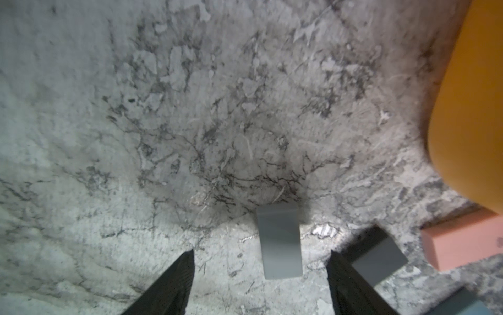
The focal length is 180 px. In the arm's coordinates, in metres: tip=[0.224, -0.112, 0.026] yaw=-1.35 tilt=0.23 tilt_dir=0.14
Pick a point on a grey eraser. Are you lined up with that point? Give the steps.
Grey eraser: at (279, 242)
Where the gripper would land: (257, 249)
Offset right in the picture ~ 0.012 m
Offset up in the picture ~ 0.005 m
Picture right, in the arm's axes = (cos(yaw), sin(yaw)) = (cos(-1.35), sin(-1.35)) = (0.219, -0.976)
Picture up, in the arm's axes = (-sin(yaw), cos(yaw)) = (0.976, 0.219)
Move = offset right * picture right + offset up * picture up = 0.012 * (0.219, -0.976) + 0.005 * (0.976, 0.219) = (0.008, -0.011) m
New position = tip + move = (0.224, -0.112) + (0.008, -0.011) = (0.232, -0.123) m
Distance to move = sqrt(0.008**2 + (-0.011)**2) = 0.014 m
Lined up (within 0.02 m)? 0.014 < 0.02, so yes
